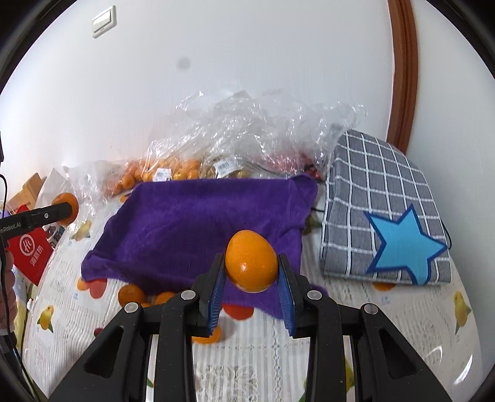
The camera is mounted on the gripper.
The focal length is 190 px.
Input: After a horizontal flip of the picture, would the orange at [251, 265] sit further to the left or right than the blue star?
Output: right
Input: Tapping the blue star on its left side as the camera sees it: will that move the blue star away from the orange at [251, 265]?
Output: yes
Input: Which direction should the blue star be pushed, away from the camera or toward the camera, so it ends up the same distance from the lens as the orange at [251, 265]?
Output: toward the camera
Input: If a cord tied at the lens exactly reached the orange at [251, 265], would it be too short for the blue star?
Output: yes
